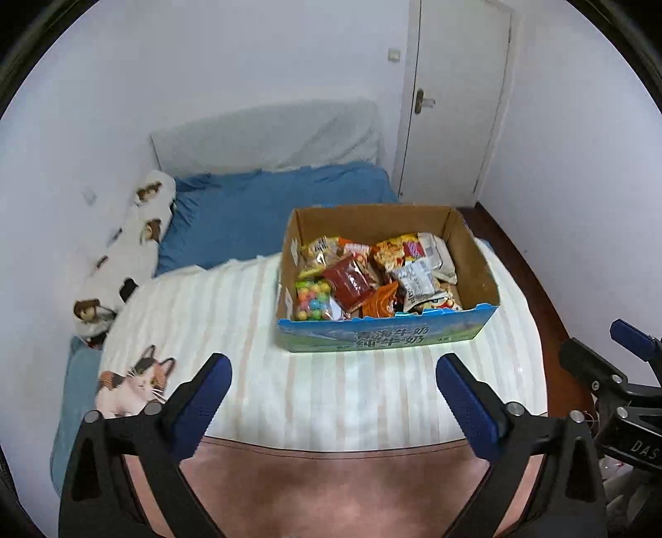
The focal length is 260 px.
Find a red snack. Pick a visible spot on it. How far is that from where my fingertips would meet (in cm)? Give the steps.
Where the fingertips would meet: pixel (331, 349), depth ≈ 13.1 cm
Red snack: pixel (352, 288), depth ≈ 43.6 cm
Forward = object depth − fingertip depth = 43.6 − 13.1 = 30.5 cm
Right of the fingertips ≈ 3.6 cm
Down from the fingertips ≈ -2.6 cm
Distance = √(forward² + right² + down²) = √(30.5² + 3.6² + (-2.6)²) = 30.8 cm
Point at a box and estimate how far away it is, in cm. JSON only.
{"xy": [368, 224], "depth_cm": 51.1}
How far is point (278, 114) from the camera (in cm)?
127.2
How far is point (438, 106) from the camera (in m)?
1.377
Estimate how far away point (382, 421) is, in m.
0.339
